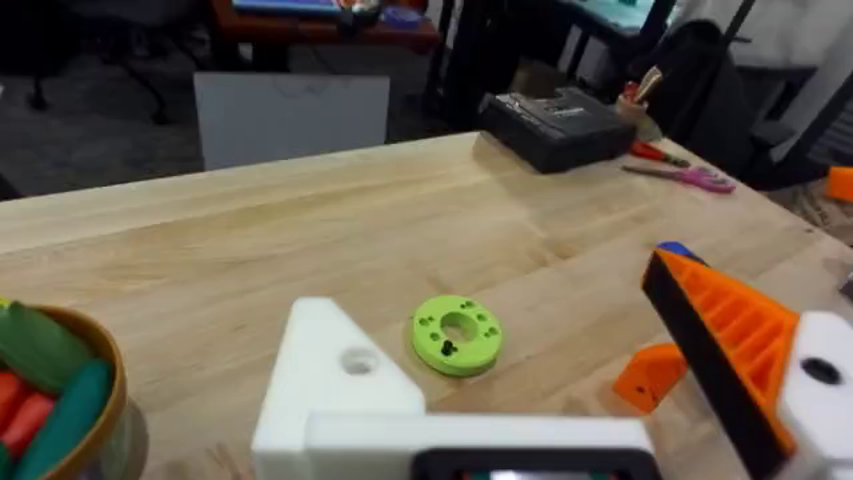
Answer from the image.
(1) what depth is the black box near column 564, row 131 at
Answer in cm. Use a full sentence.
Solution: The black box near column 564, row 131 is at a depth of 76.6 cm.
(2) What would a ruler say the black box near column 564, row 131 is, lengthwise in cm? Use a full sentence.
Solution: Based on the photo, the length of the black box near column 564, row 131 is estimated at 24.0 cm.
